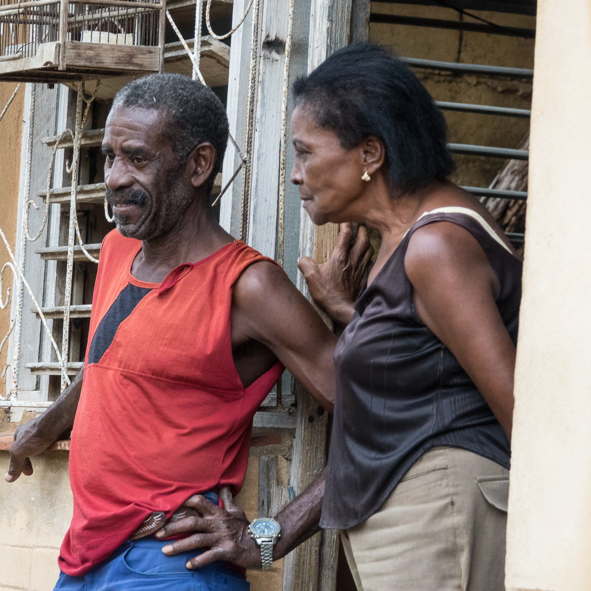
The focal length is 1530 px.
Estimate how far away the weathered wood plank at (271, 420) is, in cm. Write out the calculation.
Edges: (253, 418), (295, 420)
Actual size: about 13.6 cm
Size in the image = sqrt((295 - 253)^2 + (420 - 418)^2) = 42 px
Depth = focal length * actual size / size in the image = 1530 * 13.6 / 42 = 495.4 cm
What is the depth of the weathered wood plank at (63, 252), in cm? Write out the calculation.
Edges: (34, 252), (100, 248)
Actual size: about 27.4 cm
Size in the image = sqrt((100 - 34)^2 + (252 - 248)^2) = 66 px
Depth = focal length * actual size / size in the image = 1530 * 27.4 / 66 = 635.2 cm
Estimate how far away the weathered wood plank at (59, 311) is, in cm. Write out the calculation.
Edges: (31, 312), (91, 309)
Actual size: about 24.4 cm
Size in the image = sqrt((91 - 31)^2 + (312 - 309)^2) = 60 px
Depth = focal length * actual size / size in the image = 1530 * 24.4 / 60 = 622.2 cm
